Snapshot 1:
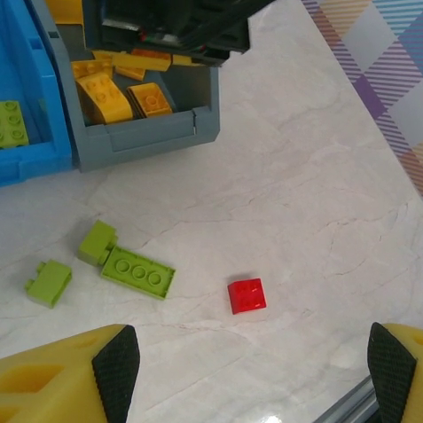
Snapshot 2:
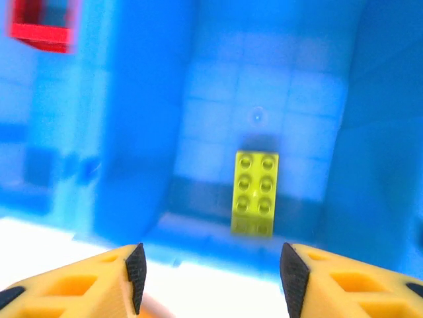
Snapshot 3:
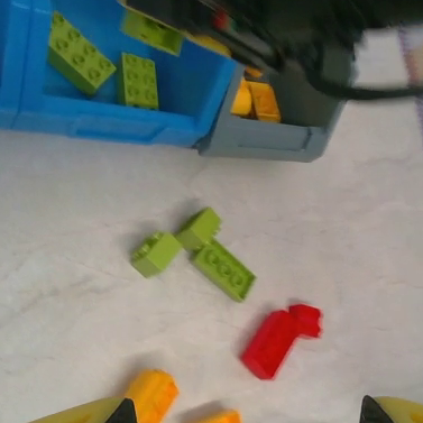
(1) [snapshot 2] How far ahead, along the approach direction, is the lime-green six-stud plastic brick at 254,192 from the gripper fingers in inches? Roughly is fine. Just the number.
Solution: 4
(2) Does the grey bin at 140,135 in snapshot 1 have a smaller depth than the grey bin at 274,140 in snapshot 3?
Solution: Yes
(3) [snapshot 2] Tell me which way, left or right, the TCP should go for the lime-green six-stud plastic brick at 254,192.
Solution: right
